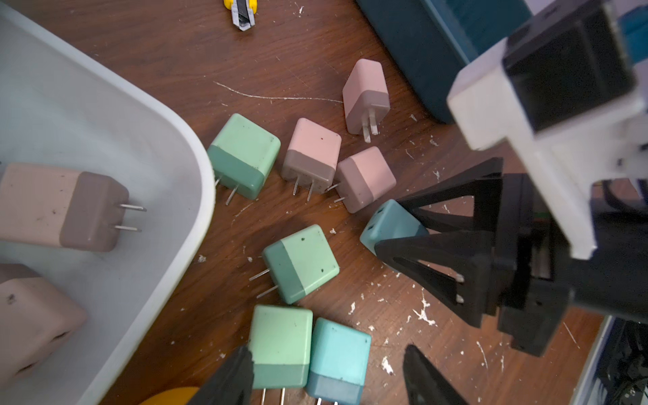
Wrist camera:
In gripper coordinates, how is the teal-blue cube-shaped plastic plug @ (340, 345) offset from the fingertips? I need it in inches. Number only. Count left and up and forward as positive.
(-0.4, -2.2, 1.7)
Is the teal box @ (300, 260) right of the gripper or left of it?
left
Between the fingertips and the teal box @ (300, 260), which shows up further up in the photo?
the teal box @ (300, 260)
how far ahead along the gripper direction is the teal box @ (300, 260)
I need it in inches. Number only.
2.7
